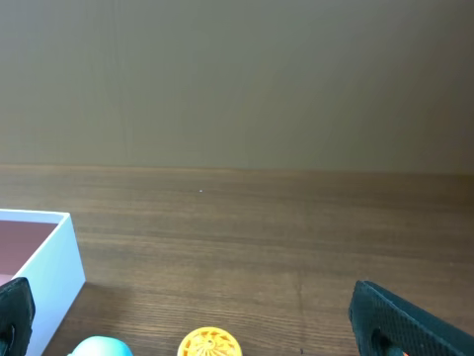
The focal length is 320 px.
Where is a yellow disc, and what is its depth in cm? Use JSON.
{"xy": [209, 341], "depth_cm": 26.4}
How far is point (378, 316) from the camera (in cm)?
8.1
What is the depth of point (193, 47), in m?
0.543
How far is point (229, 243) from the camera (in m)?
0.421
